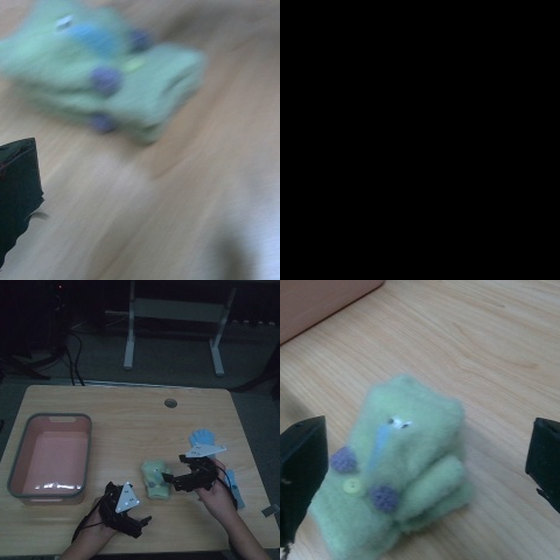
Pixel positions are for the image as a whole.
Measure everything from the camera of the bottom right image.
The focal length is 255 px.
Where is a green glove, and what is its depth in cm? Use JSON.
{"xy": [406, 467], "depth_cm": 14.7}
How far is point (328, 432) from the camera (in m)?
0.21
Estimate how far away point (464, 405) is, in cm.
21.5
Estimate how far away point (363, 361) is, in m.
0.26
